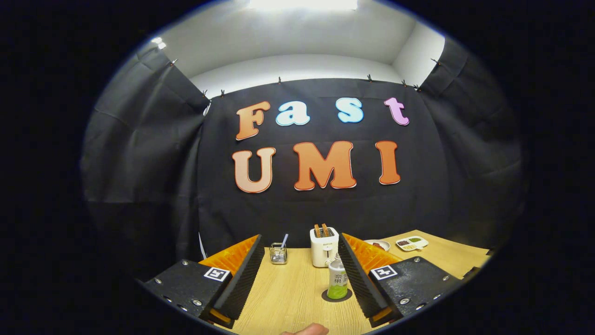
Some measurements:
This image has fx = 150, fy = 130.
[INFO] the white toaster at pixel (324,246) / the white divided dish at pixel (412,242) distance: 20 in.
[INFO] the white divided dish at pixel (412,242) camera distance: 22 in.
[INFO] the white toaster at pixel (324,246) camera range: 20 in.
